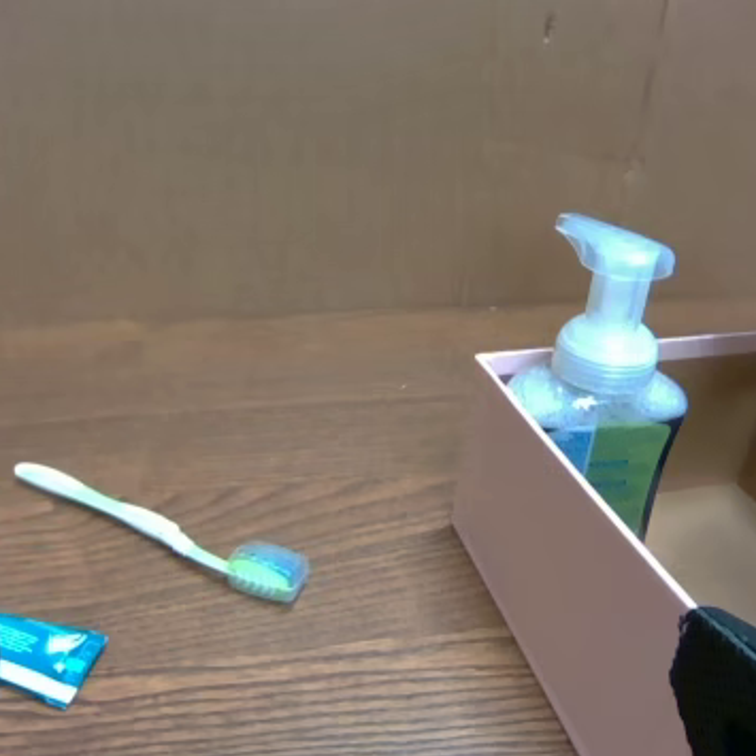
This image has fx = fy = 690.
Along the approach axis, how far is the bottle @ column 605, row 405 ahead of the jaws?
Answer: 19.3 centimetres from the fingertips.
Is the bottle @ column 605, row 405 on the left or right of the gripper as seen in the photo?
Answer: Right!
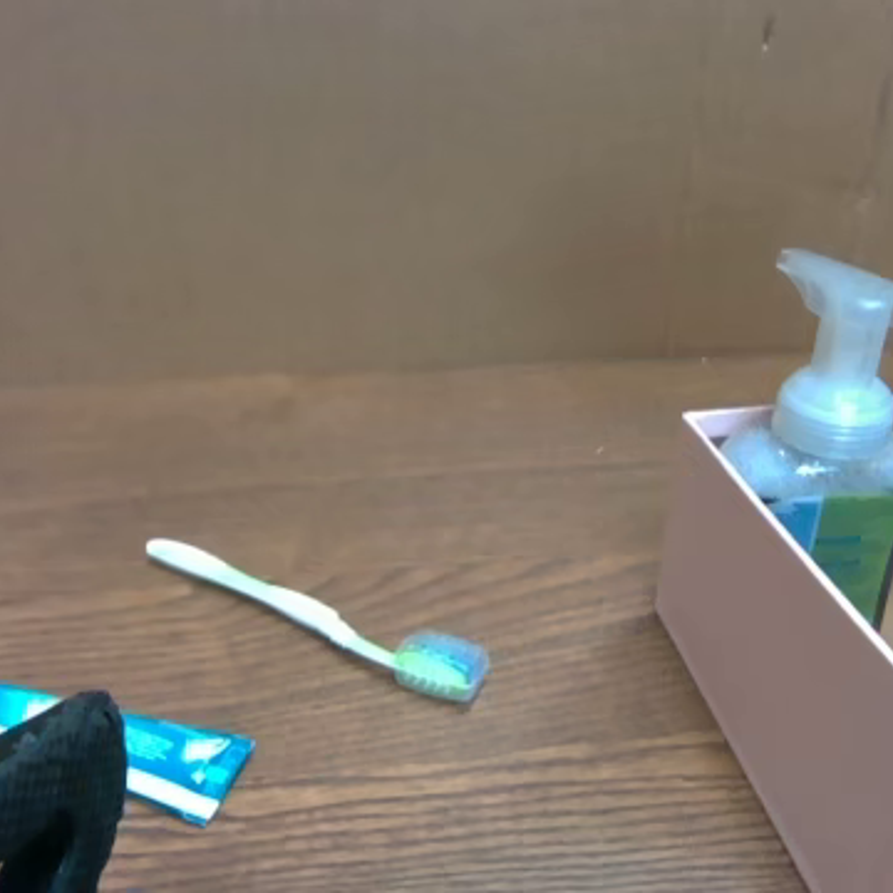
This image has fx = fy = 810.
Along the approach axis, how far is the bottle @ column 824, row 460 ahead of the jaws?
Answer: 19.3 centimetres from the fingertips.
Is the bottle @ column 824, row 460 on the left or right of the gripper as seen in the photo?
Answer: Right!
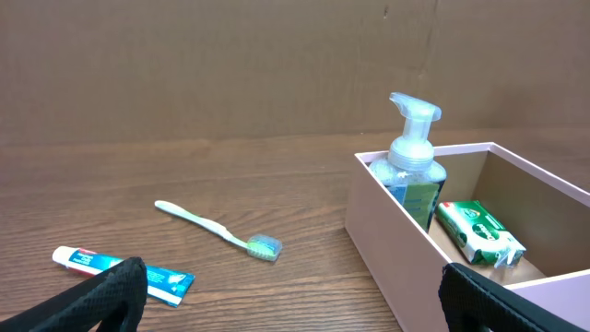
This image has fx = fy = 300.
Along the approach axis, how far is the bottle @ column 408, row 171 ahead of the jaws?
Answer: 19.3 centimetres from the fingertips.
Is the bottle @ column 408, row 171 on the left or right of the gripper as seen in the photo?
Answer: Right!
